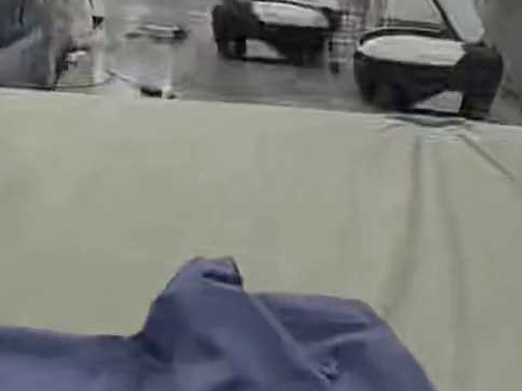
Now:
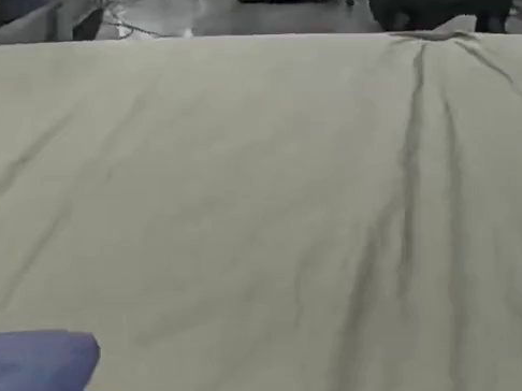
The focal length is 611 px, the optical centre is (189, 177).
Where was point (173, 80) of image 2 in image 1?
[142, 149]
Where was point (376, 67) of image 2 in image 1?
[373, 152]
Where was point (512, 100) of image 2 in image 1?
[518, 206]
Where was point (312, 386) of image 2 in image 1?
out of view
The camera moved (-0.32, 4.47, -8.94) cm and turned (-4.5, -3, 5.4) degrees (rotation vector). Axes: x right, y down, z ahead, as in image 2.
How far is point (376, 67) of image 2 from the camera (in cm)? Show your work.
In image 1: (373, 152)
Lens distortion: too large to triangulate
Estimated depth ≈ 84.4 cm
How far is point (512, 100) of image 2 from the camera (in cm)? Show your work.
In image 1: (518, 206)
Lens distortion: too large to triangulate
Estimated depth ≈ 69.4 cm
